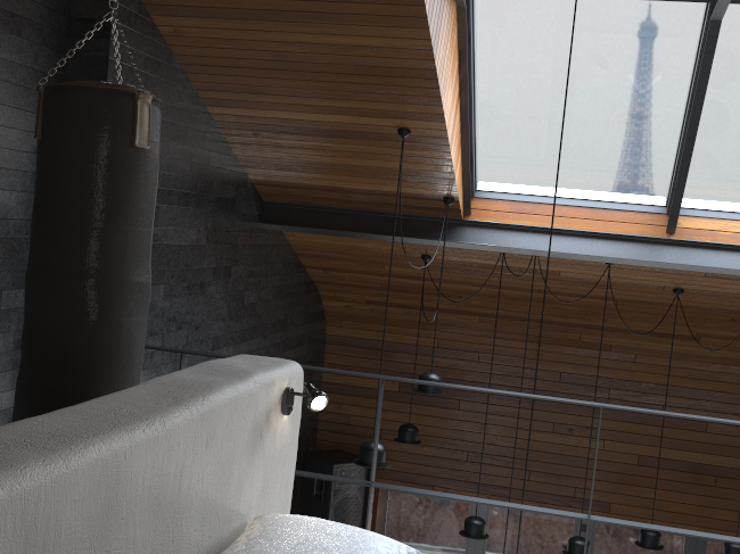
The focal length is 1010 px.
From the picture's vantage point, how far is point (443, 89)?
5.24 metres

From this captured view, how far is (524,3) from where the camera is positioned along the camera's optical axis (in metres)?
5.58

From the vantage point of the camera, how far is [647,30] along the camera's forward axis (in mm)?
5553

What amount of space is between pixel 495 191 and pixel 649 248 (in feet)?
3.44

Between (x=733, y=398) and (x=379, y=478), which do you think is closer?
(x=733, y=398)

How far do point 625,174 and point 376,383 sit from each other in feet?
11.4

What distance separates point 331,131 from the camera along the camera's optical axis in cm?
577

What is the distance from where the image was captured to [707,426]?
8.51 metres

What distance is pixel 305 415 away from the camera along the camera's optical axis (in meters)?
8.72

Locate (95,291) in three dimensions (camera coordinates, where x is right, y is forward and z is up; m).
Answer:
(-0.94, 3.42, -0.05)

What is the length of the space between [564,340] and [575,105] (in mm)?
2996

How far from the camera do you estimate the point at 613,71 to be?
581cm

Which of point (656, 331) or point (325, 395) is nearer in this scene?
point (325, 395)

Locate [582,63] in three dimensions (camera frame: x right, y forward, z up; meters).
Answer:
(1.21, 5.81, 1.22)

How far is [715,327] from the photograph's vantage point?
7893 mm

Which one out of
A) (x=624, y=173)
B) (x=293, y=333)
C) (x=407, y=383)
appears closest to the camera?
(x=624, y=173)

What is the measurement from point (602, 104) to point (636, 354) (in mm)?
3126

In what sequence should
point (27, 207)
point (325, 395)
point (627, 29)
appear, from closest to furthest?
point (325, 395) → point (27, 207) → point (627, 29)

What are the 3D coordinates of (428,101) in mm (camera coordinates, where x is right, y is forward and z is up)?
(304, 5261, 911)

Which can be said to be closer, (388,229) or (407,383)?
(388,229)

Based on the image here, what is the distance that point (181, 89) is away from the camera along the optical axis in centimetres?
536

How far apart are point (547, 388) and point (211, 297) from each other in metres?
3.73

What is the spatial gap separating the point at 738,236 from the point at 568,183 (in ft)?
3.59
